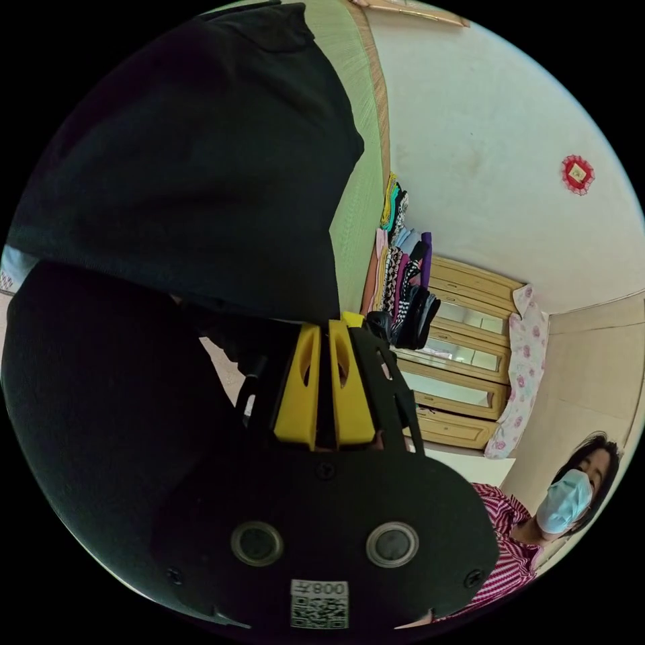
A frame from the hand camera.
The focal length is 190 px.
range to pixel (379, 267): 33.5 inches.
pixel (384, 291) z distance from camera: 32.6 inches.
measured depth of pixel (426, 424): 60.4 inches.
